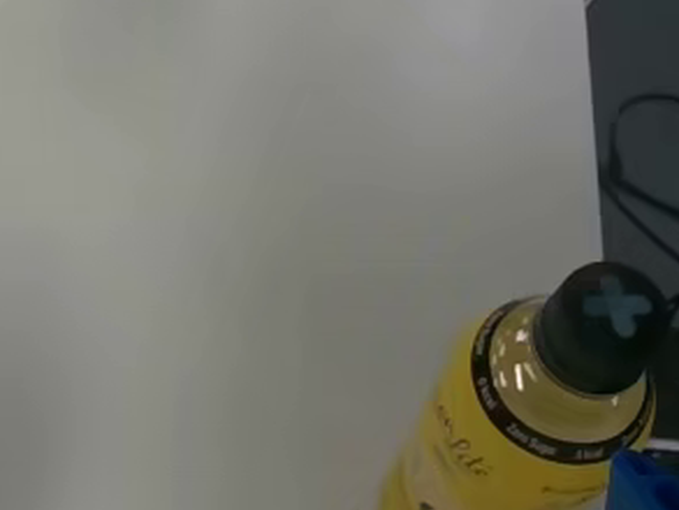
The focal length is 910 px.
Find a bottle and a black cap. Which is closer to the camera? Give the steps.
Bottle: pixel (527, 418), depth ≈ 25.8 cm
Black cap: pixel (603, 325), depth ≈ 23.3 cm
Depths: 23.3 < 25.8
Answer: black cap
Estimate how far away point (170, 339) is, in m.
0.451
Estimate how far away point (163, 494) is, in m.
0.409
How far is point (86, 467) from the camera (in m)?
0.414
